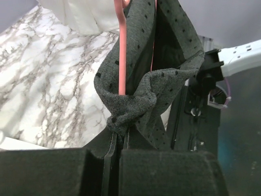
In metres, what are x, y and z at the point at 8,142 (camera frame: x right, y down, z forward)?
(-0.307, 0.105, 0.394)

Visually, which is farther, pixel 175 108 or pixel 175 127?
pixel 175 108

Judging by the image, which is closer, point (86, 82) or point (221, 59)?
point (221, 59)

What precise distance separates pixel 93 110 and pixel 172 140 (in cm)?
24.7

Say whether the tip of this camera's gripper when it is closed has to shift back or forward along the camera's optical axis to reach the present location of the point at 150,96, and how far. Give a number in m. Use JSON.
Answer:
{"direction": "back", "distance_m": 0.043}

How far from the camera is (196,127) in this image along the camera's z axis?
1.560 feet

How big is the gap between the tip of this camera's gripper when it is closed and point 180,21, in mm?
120

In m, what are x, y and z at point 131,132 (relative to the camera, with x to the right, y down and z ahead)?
(0.000, 0.020, 0.101)

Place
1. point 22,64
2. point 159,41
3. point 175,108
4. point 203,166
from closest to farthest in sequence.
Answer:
point 203,166 → point 159,41 → point 175,108 → point 22,64

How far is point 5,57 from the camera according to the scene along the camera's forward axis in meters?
0.564

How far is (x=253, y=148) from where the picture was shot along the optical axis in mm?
453

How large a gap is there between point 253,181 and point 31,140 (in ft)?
1.932

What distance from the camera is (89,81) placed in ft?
1.760

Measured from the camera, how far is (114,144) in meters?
0.083

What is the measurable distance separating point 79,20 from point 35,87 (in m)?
0.311

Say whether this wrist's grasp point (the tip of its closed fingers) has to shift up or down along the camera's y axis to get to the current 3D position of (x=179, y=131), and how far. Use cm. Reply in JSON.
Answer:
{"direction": "down", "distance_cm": 7.3}

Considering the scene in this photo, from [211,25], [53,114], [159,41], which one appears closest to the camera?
[159,41]

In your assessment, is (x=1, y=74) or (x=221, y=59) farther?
(x=1, y=74)

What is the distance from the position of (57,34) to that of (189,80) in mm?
554

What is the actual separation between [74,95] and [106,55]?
0.683 feet

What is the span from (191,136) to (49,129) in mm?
402

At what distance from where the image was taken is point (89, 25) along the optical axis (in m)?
0.309

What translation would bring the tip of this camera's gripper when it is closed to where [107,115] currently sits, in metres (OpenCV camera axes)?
(-0.066, 0.027, 0.328)

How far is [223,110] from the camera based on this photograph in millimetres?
515

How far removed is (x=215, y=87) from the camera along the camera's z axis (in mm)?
449

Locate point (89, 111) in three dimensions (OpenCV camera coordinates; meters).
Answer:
(-0.126, 0.034, 0.479)

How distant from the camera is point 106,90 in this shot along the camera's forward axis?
0.105 meters
